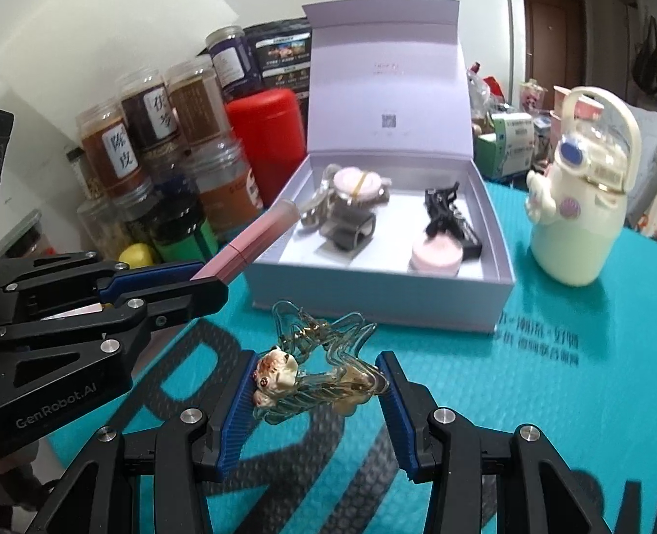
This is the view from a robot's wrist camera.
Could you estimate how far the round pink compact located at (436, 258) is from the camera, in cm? 25.9 centimetres.
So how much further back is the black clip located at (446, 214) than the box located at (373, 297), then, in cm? 4.6 centimetres.
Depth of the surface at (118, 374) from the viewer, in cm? 7.3 centimetres.
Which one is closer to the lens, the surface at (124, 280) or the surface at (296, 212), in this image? The surface at (124, 280).
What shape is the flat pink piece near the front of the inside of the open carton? Round
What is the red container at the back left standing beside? Stacked jars
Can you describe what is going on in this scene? Black robotic grippers are working at a table with a teal covering, and one of them holds a translucent hair clip with a decoration on it. Behind it, an open pale box contains several small items, including a black clip and round pink pieces. Jars are stacked on the left, and a pale bottle with a handle stands on the right.
